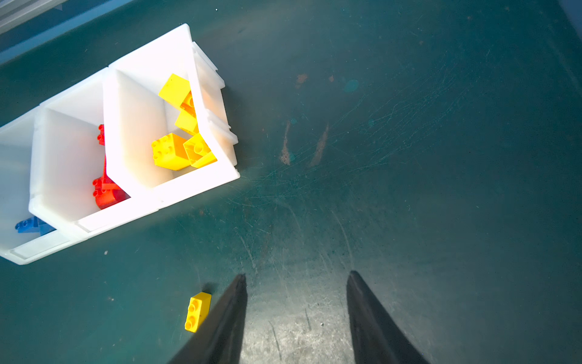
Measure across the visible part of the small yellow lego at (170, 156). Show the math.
Actual size ≈ 4.6 cm
Edges: (167, 135), (173, 170)
Size in pixels = √((173 - 167)² + (170 - 135)²) = 36 px
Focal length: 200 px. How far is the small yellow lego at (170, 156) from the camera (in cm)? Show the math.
Depth = focal length · actual size / size in pixels = 200 · 4.6 / 36 = 25.6 cm
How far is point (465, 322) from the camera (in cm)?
19.5
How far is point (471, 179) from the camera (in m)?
0.216
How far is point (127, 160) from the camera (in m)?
0.237
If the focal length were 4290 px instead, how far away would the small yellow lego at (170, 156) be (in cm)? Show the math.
Depth = focal length · actual size / size in pixels = 4290 · 4.6 / 36 = 548.2 cm
